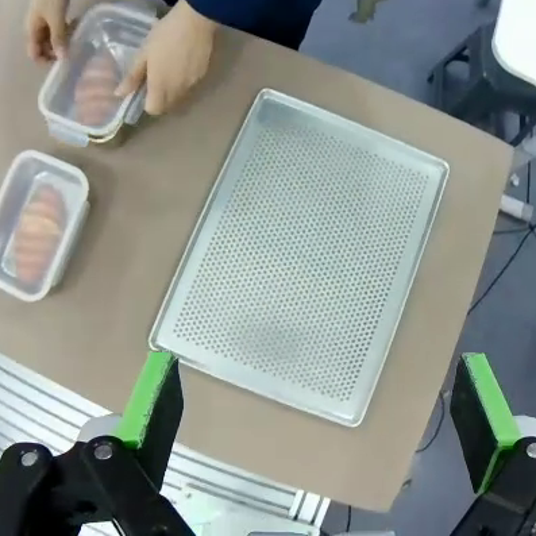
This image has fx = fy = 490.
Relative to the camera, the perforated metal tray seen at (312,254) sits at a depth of 67.4 centimeters.
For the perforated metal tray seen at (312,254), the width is 30.9 centimeters.
